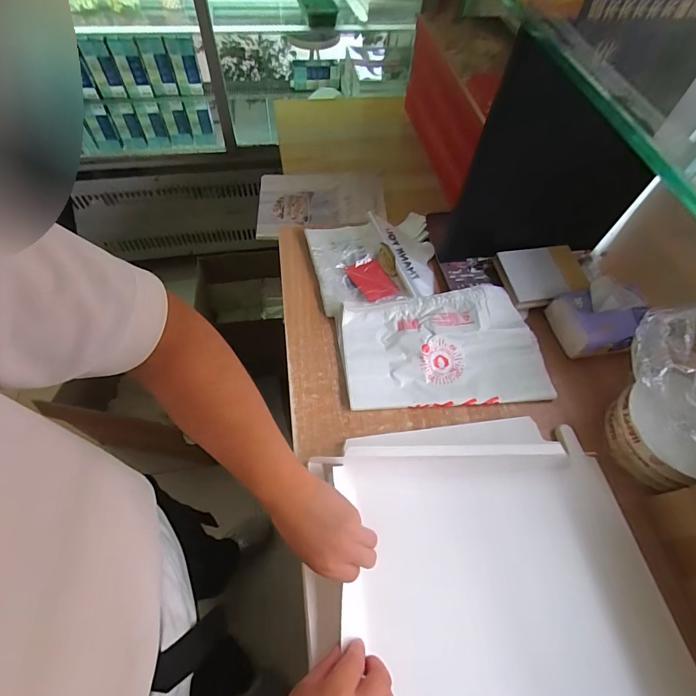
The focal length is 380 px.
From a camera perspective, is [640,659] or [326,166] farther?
[326,166]

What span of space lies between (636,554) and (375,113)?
114.5cm

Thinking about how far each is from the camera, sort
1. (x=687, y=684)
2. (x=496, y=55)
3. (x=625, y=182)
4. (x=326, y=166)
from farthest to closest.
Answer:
(x=326, y=166) → (x=496, y=55) → (x=625, y=182) → (x=687, y=684)

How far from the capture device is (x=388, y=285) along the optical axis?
63.3 cm

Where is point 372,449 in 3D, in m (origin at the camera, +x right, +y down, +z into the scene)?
(0.030, 0.126, 0.466)

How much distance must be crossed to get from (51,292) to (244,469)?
20.3 centimetres

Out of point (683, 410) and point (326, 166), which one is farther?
point (326, 166)

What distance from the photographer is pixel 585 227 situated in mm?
639

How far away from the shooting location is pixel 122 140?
1432 millimetres

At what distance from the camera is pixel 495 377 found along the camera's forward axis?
22.08 inches

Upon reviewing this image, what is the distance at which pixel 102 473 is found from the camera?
277mm

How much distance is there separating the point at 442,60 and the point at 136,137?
3.863 ft

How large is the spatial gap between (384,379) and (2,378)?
42.4 centimetres

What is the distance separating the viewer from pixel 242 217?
4.570 ft

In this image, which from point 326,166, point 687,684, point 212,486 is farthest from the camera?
point 212,486

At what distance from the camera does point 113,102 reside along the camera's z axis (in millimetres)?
1303

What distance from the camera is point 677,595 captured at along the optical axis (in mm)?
441

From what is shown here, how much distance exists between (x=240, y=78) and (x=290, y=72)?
197 millimetres

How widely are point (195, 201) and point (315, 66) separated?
0.638 meters

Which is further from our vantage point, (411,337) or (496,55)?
(496,55)

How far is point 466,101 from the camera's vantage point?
2.630ft

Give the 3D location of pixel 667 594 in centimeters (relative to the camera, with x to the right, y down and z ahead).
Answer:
(38.3, 29.5, 45.1)

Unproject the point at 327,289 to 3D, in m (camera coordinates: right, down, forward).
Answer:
(-0.034, -0.096, 0.618)
